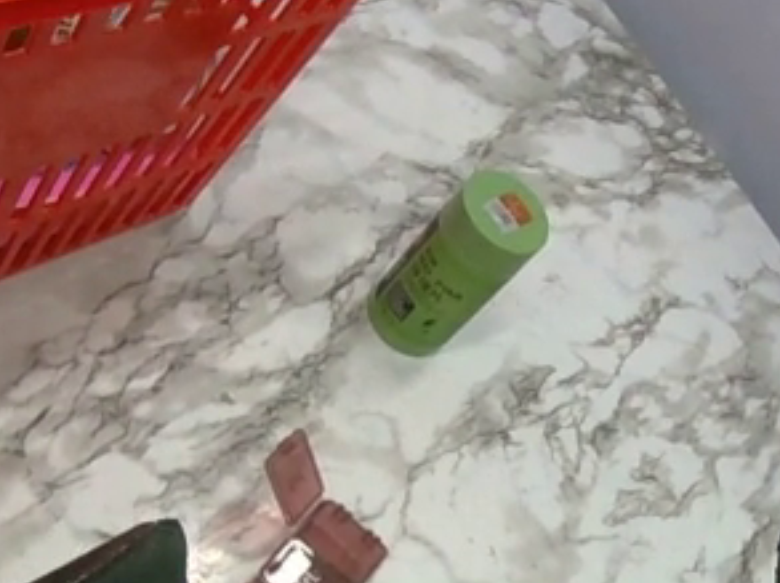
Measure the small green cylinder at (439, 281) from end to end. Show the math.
Actual span ≈ 11.5 cm
Opposite edges: (383, 338), (532, 189)
Apparent span = √((532 − 383)² + (338 − 189)²) = 211 px
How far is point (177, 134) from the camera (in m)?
0.424
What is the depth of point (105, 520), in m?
0.445
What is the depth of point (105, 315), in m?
0.486
